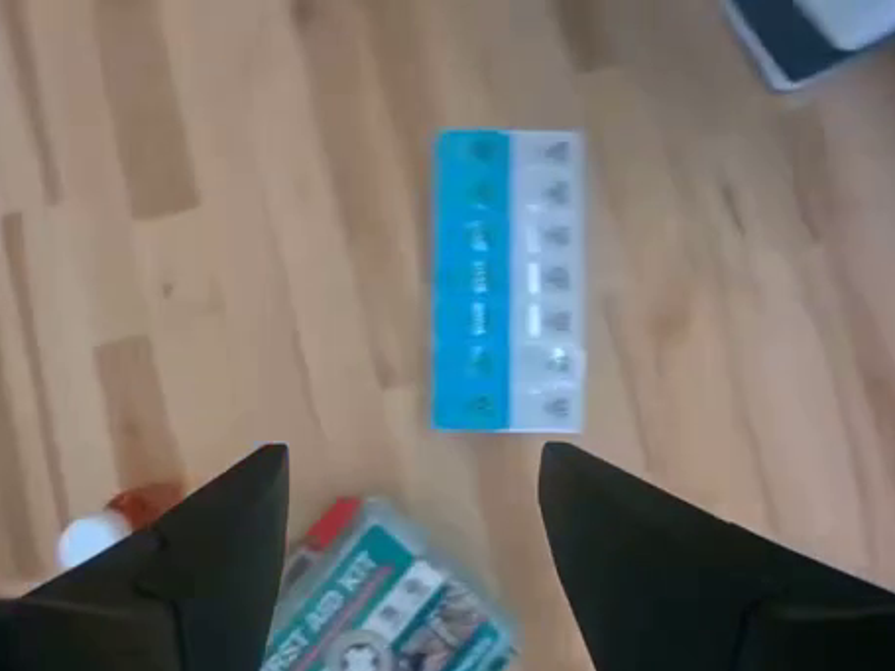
Q: how far to the teal-red-white box at pixel <382, 614> from the fingertips
(A) 49.5 centimetres
(B) 88.2 centimetres
(C) 157.2 centimetres
(D) 27.8 centimetres
A: (D) 27.8 centimetres
Q: What's the fingertip-to-target distance if the target is the light blue pill organiser at pixel <504, 276>?
(A) 60.7 centimetres
(B) 29.7 centimetres
A: (B) 29.7 centimetres
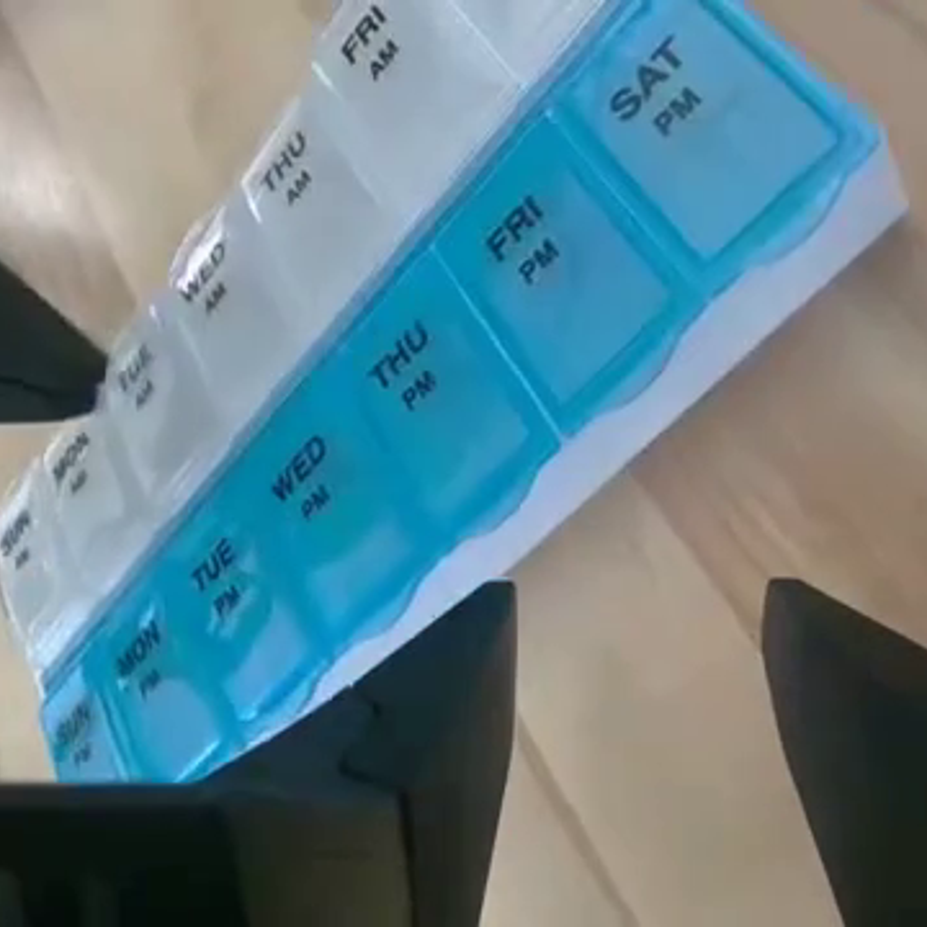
Q: how far to the pill organiser at pixel <433, 364> from the fingertips
(A) 4.7 centimetres
(B) 0.6 centimetres
(C) 1.2 centimetres
(D) 2.4 centimetres
A: (A) 4.7 centimetres
